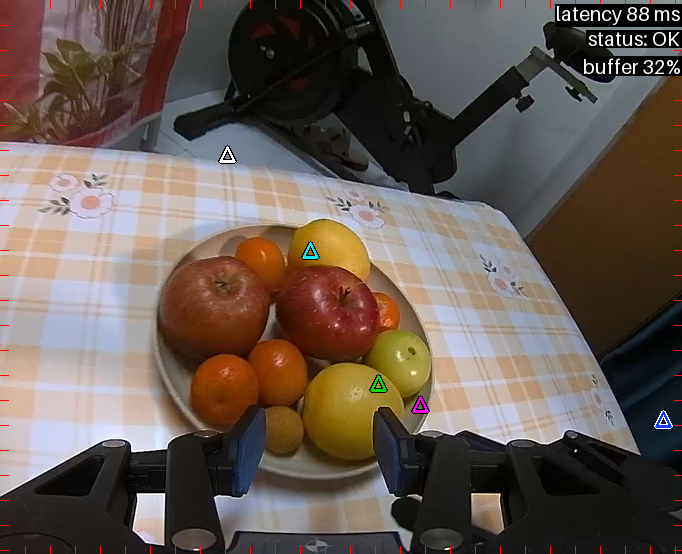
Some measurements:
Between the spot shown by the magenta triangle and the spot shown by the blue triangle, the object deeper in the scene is the spot shown by the blue triangle.
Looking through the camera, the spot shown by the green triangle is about 9.1 in away.
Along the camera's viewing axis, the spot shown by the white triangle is 49.3 in out.
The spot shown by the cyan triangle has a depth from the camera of 11.6 in.
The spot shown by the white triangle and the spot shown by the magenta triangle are 45.7 in apart.
